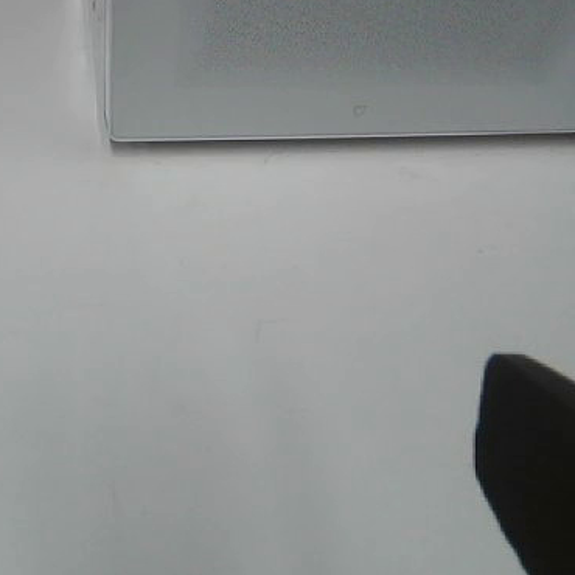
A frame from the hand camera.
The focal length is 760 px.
How far is the microwave @ 379,20 laterally from where the fingertips are (cm)? Answer in a sentence.
Lining my fingers up with the microwave @ 379,20 takes a sideways move of 13.6 cm right.

In the wrist cam view, is the microwave @ 379,20 up or down from where the gripper points, and by how much (cm)? Answer in a sentence.
In the wrist camera image, the vertical offset of the microwave @ 379,20 from the gripper's pointing line is 2.6 cm up.

From the tips of the fingers, how far forward along the approach axis is the microwave @ 379,20 (cm)? Answer in a sentence.
In the pointing direction, the distance still to close between the jaws and the microwave @ 379,20 is 40.2 cm.

